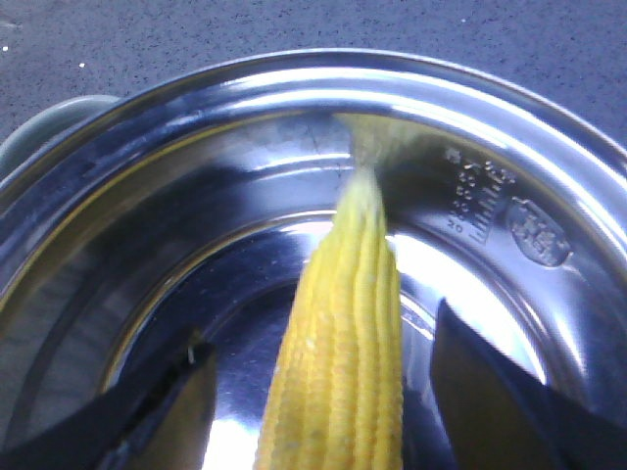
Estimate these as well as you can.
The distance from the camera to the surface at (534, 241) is 174 mm.
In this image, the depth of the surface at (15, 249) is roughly 164 mm.
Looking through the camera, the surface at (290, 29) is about 397 mm away.
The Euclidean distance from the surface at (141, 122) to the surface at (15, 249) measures 62 mm.
